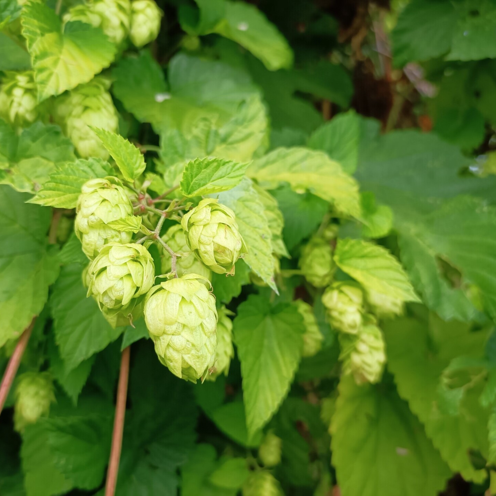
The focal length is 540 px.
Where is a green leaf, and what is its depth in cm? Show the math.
Position in the image: (267, 355)
Edges: (256, 432), (267, 301)
Size in pixels = sqrt((267 - 256)^2 + (432 - 301)^2) = 131 px
Physical size ≈ 6.1 cm
Depth = focal length * physical size / size in pixels = 540 * 6.1 / 131 = 25.1 cm
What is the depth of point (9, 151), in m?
0.240
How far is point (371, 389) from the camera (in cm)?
33.5
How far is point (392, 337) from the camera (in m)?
0.334
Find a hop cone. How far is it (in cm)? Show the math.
Position in the image: (184, 325)
Edges: (176, 278), (193, 381)
Size in pixels = sqrt((193 - 176)^2 + (381 - 278)^2) = 104 px
Physical size ≈ 3.2 cm
Depth = focal length * physical size / size in pixels = 540 * 3.2 / 104 = 16.6 cm
